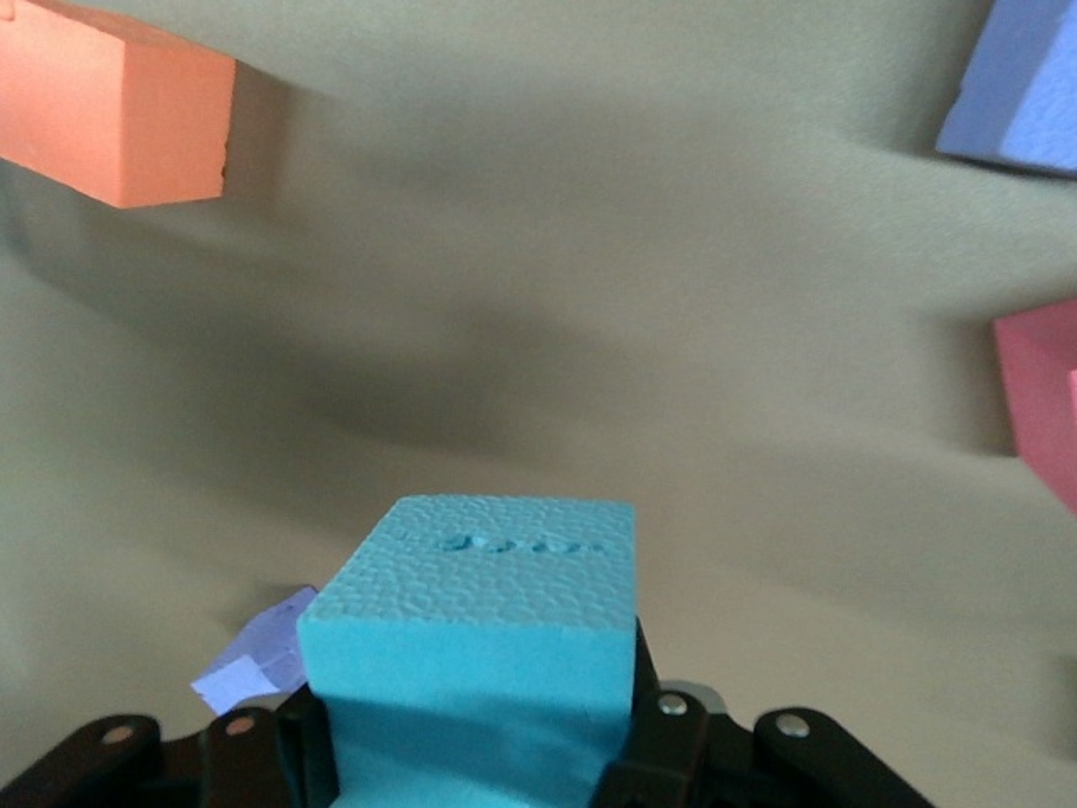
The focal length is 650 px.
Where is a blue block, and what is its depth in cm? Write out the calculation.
Pixel: (468, 643)
Edge pixels: (302, 651), (633, 651)
Size in the image = 633 − 302 = 331 px
True size ≈ 5.7 cm
Distance = focal length × true size ÷ size in the image = 650 × 5.7 ÷ 331 = 11.2 cm
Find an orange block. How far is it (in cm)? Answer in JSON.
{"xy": [113, 105], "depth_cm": 24.0}
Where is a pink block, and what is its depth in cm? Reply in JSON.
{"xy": [1037, 340], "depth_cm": 21.4}
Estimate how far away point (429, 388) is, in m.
0.32
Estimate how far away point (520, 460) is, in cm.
31.9
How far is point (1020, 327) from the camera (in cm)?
22.6
